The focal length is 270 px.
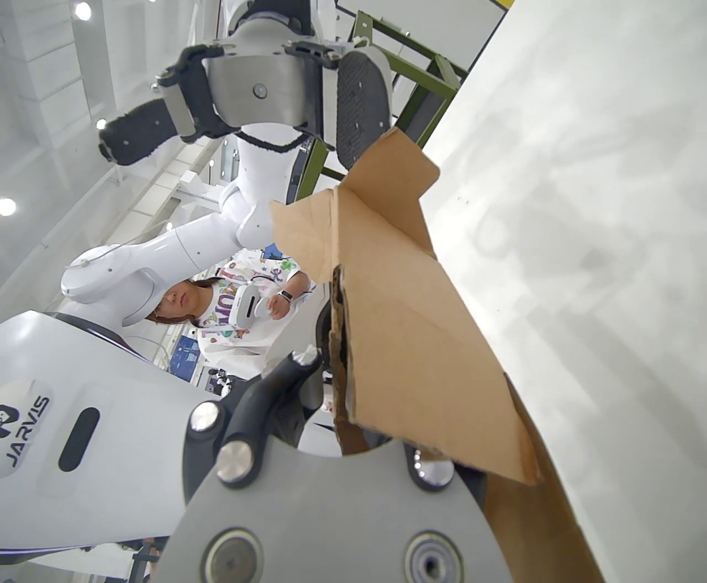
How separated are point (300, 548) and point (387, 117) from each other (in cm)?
15.0

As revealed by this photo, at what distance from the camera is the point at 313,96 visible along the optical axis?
0.487 ft

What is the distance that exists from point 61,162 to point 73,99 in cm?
91.3

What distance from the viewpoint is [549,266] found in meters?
0.224

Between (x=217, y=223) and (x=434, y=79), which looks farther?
(x=434, y=79)

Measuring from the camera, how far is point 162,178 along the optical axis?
16.857 feet

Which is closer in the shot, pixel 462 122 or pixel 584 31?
pixel 584 31

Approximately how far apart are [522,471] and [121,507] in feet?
1.489

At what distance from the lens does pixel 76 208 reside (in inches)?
148.26

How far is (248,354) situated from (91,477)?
63.1 cm

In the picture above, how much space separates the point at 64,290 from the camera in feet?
1.276

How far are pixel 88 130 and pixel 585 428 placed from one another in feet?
19.321

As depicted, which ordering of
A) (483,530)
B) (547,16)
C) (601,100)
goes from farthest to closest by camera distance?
(547,16)
(601,100)
(483,530)

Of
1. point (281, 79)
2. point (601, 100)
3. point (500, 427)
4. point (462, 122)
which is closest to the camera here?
point (500, 427)

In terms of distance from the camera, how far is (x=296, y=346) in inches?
3.50

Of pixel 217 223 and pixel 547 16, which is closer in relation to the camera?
pixel 547 16

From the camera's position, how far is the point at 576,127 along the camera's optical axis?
0.220m

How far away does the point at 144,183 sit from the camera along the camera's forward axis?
496.8 centimetres

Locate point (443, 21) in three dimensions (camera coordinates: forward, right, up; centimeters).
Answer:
(105.7, 42.0, 109.3)

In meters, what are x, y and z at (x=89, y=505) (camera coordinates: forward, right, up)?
(0.260, -0.296, -0.268)

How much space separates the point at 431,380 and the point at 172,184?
21.196 ft

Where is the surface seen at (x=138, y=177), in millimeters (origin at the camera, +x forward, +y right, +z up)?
(4785, -3939, 1849)

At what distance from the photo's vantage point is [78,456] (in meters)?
0.265
